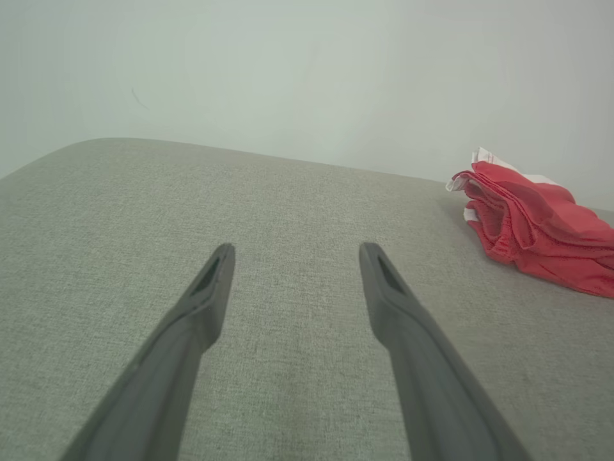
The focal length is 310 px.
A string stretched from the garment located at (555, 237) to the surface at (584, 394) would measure 12.4 centimetres.
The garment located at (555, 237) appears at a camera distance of 26.3 centimetres.
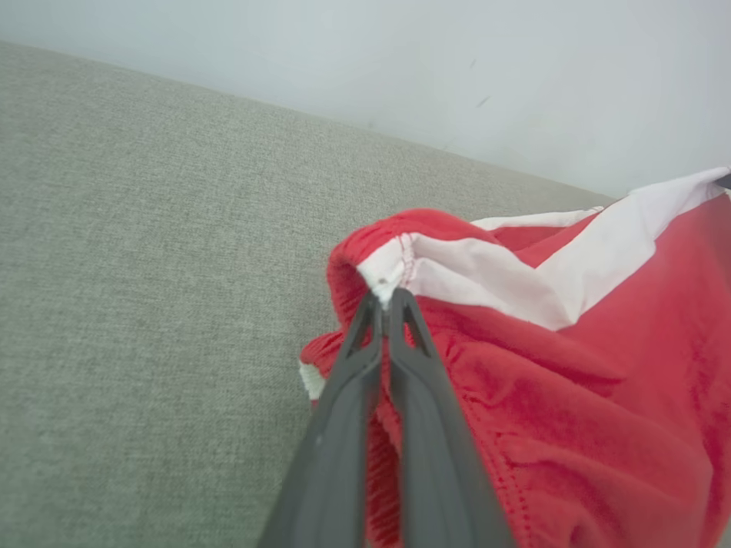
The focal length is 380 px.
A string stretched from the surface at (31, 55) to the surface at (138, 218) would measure 16.4 centimetres.
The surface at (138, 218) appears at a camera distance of 16.7 centimetres.
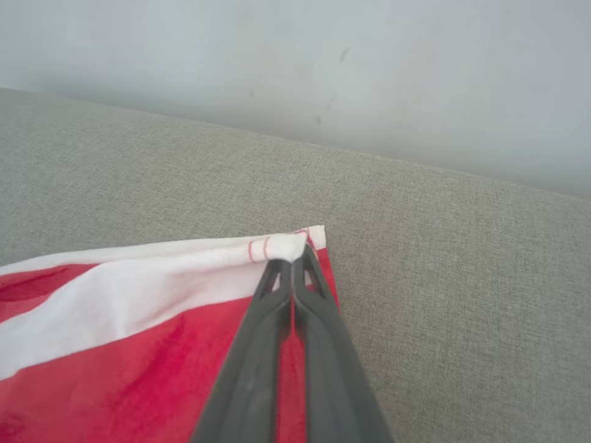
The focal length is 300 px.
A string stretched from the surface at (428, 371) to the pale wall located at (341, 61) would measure 28.9 centimetres.
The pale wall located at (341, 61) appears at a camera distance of 31.1 centimetres.
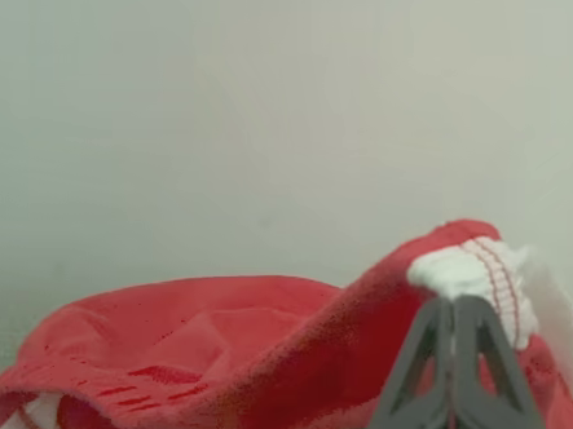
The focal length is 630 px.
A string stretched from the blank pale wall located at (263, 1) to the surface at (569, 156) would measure 30.8 centimetres.
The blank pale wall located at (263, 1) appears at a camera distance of 42.2 centimetres.
